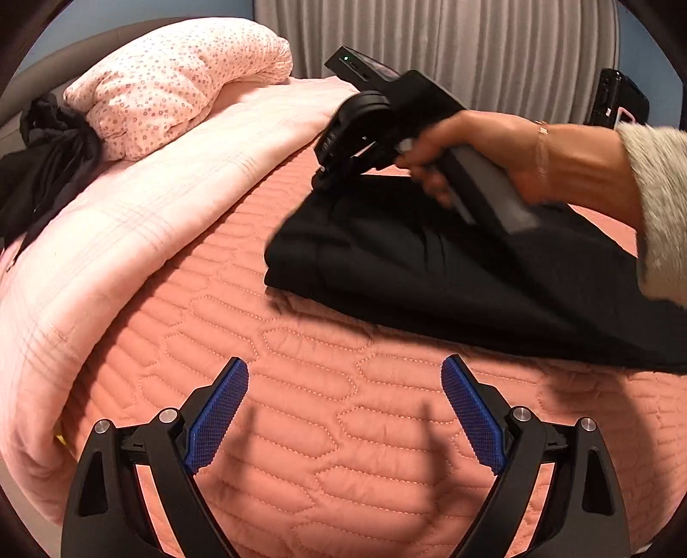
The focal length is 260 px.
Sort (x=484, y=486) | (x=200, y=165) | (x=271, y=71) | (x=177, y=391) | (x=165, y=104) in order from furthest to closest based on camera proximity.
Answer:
(x=271, y=71)
(x=165, y=104)
(x=200, y=165)
(x=177, y=391)
(x=484, y=486)

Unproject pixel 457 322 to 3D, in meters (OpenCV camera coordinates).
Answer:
(0.063, 0.019, 0.141)

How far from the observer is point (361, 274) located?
0.145 m

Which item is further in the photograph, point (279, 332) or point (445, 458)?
point (279, 332)

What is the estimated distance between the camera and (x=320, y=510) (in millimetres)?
87

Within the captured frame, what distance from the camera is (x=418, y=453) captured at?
105mm

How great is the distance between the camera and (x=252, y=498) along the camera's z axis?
0.088 m

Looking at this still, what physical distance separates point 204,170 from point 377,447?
0.990 ft

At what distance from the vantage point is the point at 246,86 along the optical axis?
0.569 meters

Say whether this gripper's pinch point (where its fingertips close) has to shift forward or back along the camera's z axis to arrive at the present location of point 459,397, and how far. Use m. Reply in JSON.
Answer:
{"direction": "back", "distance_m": 0.038}

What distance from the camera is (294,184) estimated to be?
273 mm

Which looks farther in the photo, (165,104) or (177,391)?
(165,104)

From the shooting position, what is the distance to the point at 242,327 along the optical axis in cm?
15.4

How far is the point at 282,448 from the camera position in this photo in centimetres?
10.6

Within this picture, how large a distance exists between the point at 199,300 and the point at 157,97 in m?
0.474

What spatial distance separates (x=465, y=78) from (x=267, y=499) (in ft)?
6.497

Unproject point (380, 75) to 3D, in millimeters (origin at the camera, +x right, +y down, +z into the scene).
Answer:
(29, -176, 168)

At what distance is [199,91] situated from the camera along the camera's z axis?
0.397 metres

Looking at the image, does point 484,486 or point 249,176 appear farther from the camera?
point 249,176

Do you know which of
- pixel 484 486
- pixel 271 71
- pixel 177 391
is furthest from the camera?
pixel 271 71

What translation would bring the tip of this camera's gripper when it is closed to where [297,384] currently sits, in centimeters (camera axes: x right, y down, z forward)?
(-2.4, 1.3, -0.1)

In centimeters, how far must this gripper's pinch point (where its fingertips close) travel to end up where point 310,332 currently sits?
3.0

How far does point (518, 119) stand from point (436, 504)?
9.42 inches

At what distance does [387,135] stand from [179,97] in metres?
0.487

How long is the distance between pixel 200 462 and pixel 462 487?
0.109 meters

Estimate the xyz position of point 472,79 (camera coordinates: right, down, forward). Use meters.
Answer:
(0.808, -1.335, 1.175)

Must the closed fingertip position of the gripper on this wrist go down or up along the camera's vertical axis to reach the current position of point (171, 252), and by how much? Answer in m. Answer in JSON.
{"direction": "up", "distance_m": 0.067}
